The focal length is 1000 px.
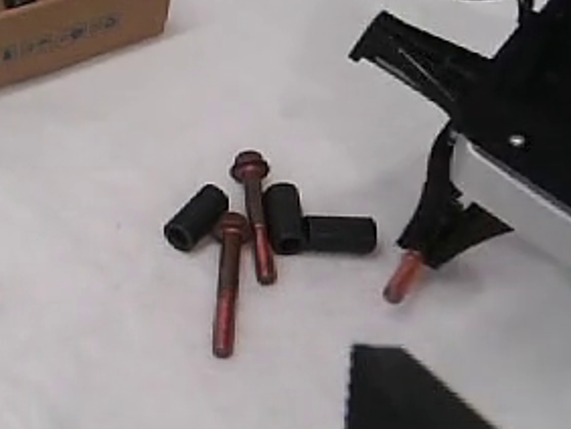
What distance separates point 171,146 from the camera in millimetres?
518

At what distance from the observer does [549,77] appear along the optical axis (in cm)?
36.8

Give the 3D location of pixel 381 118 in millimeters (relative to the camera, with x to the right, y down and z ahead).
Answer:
(52, -53, 561)

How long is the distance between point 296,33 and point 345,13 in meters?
0.039

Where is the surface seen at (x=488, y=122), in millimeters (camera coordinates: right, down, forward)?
(72, -33, 372)

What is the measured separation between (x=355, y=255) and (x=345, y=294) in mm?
24

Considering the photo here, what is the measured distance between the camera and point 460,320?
485 millimetres

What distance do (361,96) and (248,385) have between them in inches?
7.87

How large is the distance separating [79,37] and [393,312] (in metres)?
0.219

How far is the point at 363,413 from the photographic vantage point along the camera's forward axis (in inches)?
4.47

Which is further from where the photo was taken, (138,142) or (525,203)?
(138,142)

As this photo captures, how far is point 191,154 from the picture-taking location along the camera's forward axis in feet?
1.698

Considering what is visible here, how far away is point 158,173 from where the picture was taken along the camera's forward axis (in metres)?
0.506

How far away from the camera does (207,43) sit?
1.883 feet

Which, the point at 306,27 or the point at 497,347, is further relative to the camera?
the point at 306,27

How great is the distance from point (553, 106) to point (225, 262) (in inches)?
6.55

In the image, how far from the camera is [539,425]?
1.500 ft

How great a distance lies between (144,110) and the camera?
0.530 m

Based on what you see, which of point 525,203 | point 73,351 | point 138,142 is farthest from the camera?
point 138,142

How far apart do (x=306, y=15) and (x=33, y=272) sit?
0.812 ft

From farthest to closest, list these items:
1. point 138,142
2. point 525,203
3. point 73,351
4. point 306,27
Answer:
point 306,27
point 138,142
point 73,351
point 525,203

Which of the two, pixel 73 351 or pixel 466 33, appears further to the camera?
pixel 466 33

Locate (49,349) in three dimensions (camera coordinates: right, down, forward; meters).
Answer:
(-0.103, 0.059, 0.431)
